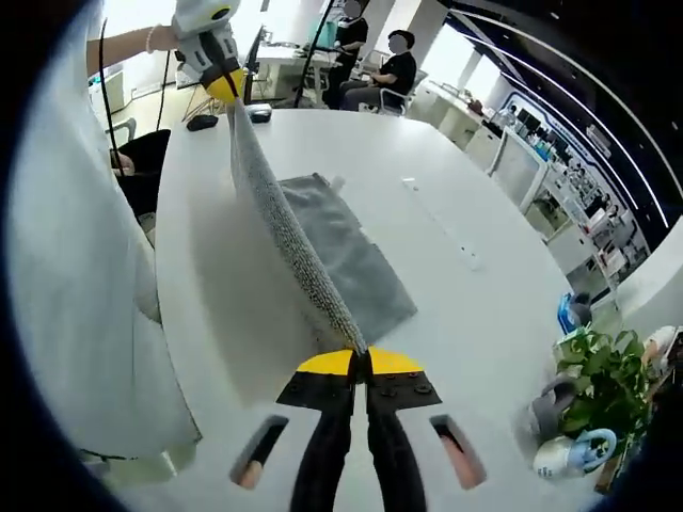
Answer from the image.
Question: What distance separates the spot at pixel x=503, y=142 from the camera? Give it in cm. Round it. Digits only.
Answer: 100

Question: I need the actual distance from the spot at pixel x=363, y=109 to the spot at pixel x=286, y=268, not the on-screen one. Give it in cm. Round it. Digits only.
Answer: 221

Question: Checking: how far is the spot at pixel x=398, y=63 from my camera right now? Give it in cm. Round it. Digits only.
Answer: 160

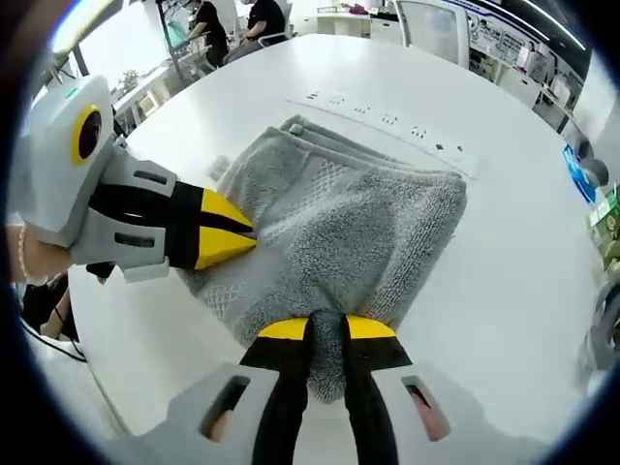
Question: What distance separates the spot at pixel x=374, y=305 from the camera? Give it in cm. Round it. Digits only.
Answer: 11

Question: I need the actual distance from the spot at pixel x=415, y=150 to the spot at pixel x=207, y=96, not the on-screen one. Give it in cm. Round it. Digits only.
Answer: 44

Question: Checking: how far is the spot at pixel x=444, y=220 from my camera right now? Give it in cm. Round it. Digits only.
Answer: 10

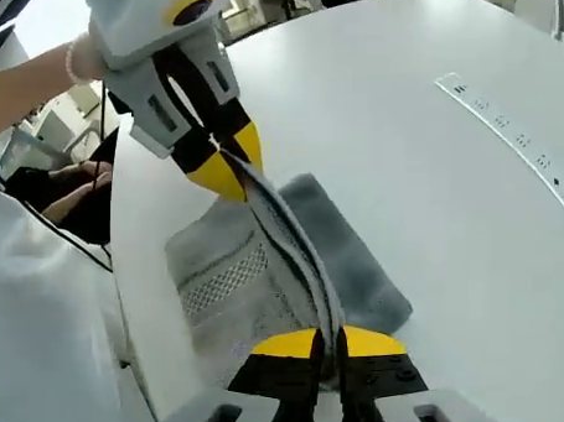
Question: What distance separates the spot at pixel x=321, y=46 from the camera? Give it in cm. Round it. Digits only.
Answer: 45

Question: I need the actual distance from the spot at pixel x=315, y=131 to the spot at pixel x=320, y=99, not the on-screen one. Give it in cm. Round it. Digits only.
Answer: 7

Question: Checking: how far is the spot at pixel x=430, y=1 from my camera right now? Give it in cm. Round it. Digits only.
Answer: 49

